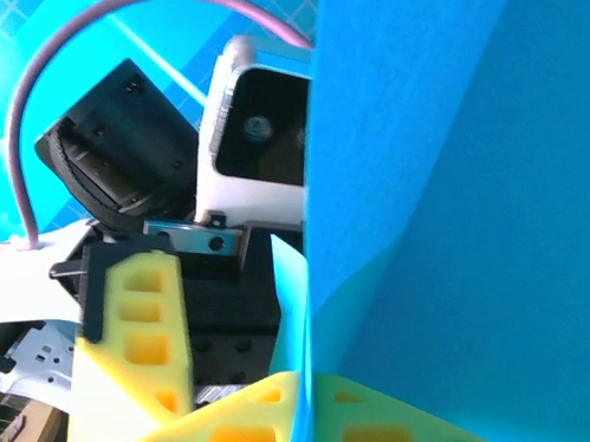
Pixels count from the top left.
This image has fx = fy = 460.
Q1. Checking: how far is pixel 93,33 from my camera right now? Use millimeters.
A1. 645

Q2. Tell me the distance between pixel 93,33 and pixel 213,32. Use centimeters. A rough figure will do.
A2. 16

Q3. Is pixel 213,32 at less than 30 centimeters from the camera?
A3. No.

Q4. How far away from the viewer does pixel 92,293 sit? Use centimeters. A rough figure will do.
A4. 12

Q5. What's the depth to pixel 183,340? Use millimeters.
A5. 120

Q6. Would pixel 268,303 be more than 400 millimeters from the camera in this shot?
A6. No.

